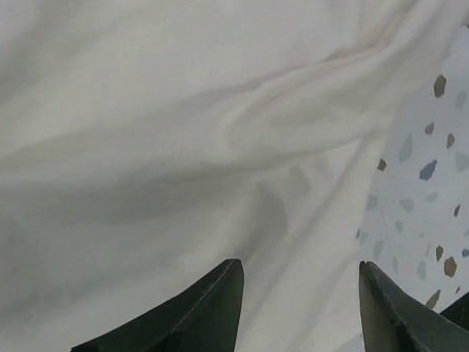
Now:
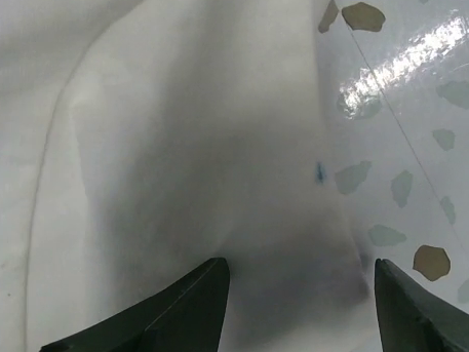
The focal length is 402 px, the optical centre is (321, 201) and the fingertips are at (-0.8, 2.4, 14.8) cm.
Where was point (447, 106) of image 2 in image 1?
[402, 210]
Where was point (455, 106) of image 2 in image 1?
[405, 210]
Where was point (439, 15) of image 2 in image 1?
[405, 169]
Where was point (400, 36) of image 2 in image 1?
[390, 174]
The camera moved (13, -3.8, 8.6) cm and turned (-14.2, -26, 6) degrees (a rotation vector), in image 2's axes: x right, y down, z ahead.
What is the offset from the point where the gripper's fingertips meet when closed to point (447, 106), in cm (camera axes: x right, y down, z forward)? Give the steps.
Match in image 1: (402, 210)
Lens distortion: small
Corrected for the turn = (402, 210) rotated by (14.2, 26, -6) degrees = (631, 74)
Disparity in x = 631 - 447 = 184 px
Pixels from centre = 631 - 321 = 310 px
Depth = (focal length * move right - pixels from centre * move ahead) / disparity = (402 * 13 - 310 * 8.6) / 184 = (5226 - 2666) / 184 = 2560 / 184 = 13.9 cm
Right of the camera = (x - centre x) * depth / focal length = (447 - 321) * 13.9 / 402 = 4.4 cm
Down from the camera = (y - centre y) * depth / focal length = (106 - 201) * 13.9 / 402 = -3.3 cm
Offset = (right, down, depth) - fingertips = (4.4, -3.3, 13.9) - (-0.8, 2.4, 14.8) = (5.2, -5.7, -0.9) cm
If I closed now, would that point be between the fingertips? no
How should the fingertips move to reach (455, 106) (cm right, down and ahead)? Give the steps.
Match in image 1: (405, 210)
Lens distortion: small
Corrected for the turn = (405, 210) rotated by (14.2, 26, -6) degrees = (635, 74)
Disparity in x = 635 - 455 = 180 px
Pixels from centre = 635 - 321 = 314 px
Depth = (focal length * move right - pixels from centre * move ahead) / disparity = (402 * 13 - 314 * 8.6) / 180 = (5226 - 2700.4) / 180 = 2525.6 / 180 = 14.0 cm
Right of the camera = (x - centre x) * depth / focal length = (455 - 321) * 14.0 / 402 = 4.7 cm
Down from the camera = (y - centre y) * depth / focal length = (106 - 201) * 14.0 / 402 = -3.3 cm
Offset = (right, down, depth) - fingertips = (4.7, -3.3, 14.0) - (-0.8, 2.4, 14.8) = (5.5, -5.7, -0.8) cm
If I closed now, would that point be between the fingertips? no
